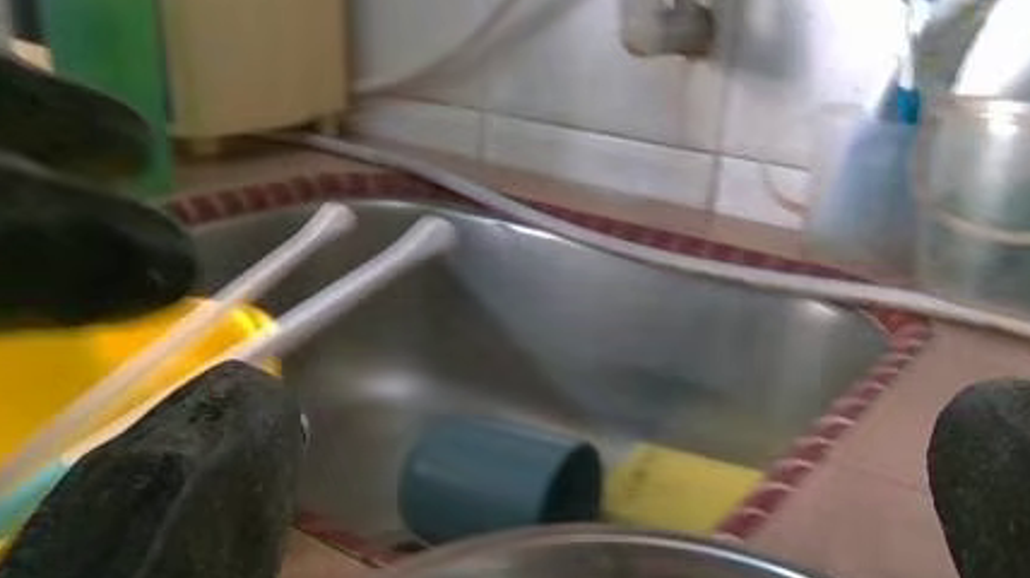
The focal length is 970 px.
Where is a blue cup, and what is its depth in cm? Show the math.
Location: (480, 473)
Edge pixels: (401, 486), (599, 456)
Size in pixels = √((599 - 401)² + (486 - 456)²) = 200 px
Actual size ≈ 10.5 cm
Depth = focal length · actual size / size in pixels = 970 · 10.5 / 200 = 50.9 cm
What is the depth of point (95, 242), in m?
0.148
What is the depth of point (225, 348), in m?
0.234
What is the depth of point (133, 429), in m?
0.079
